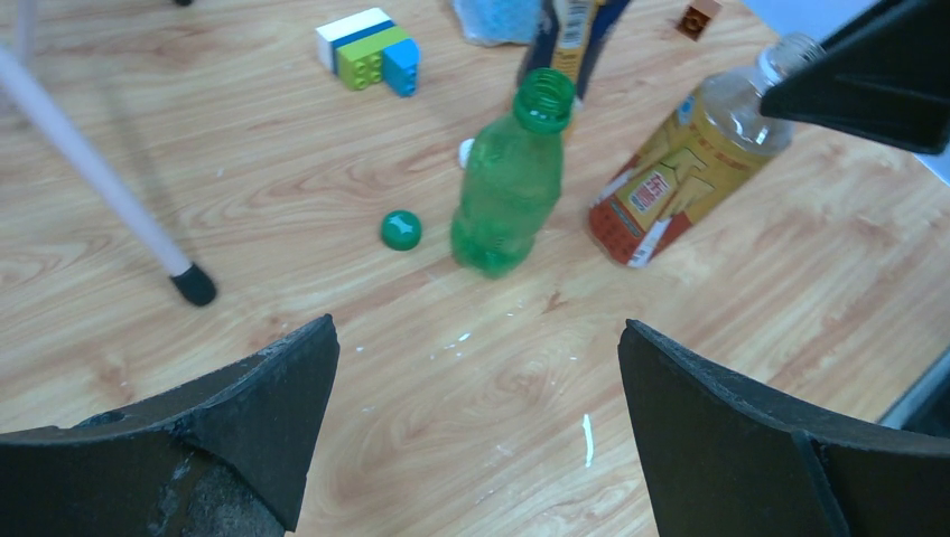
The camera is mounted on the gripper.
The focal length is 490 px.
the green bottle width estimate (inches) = 2.1
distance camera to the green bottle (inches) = 10.1
